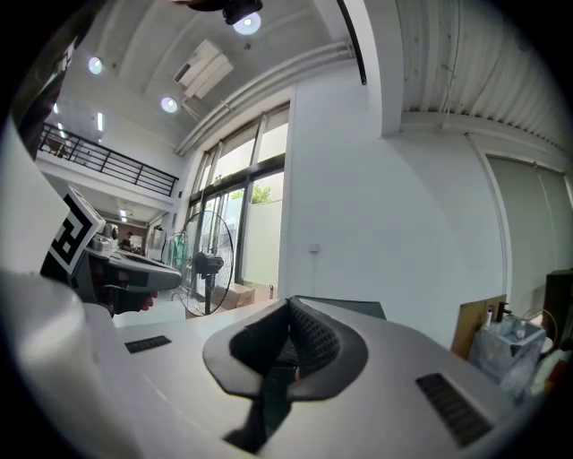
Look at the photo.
the spot at pixel (385, 146) z distance from camera - 1.15 m
depth to the spot at pixel (232, 187) - 2.67 m
nearest to cam (the spot at pixel (351, 215)|the spot at pixel (208, 149)) - the spot at pixel (351, 215)
farthest of the spot at pixel (341, 116) and the spot at pixel (379, 220) - the spot at pixel (341, 116)
